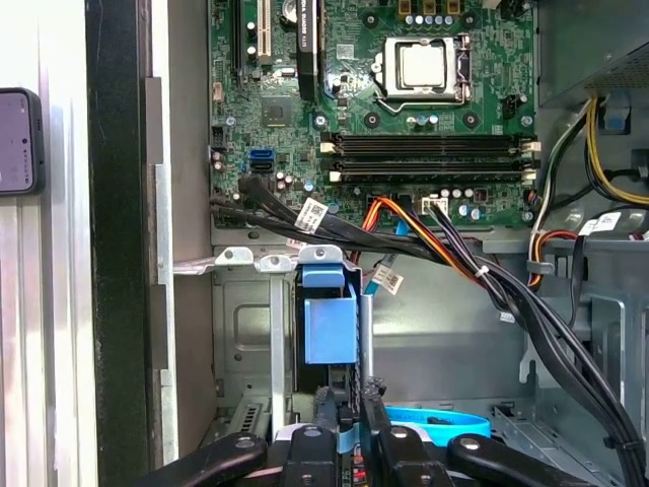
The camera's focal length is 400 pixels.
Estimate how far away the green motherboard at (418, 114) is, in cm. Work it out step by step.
Physical span ≈ 24.3 cm
Endpoints: (212, 114), (533, 114)
Span in pixels = 533 − 212 = 321 px
Distance = focal length × physical span ÷ span in pixels = 400 × 24.3 ÷ 321 = 30.3 cm
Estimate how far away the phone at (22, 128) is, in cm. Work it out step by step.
Physical span ≈ 7.8 cm
Endpoints: (22, 88), (22, 194)
Span in pixels = 194 − 88 = 106 px
Distance = focal length × physical span ÷ span in pixels = 400 × 7.8 ÷ 106 = 29.4 cm
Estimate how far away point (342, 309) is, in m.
0.158
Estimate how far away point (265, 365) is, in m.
0.314
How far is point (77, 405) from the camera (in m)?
0.314
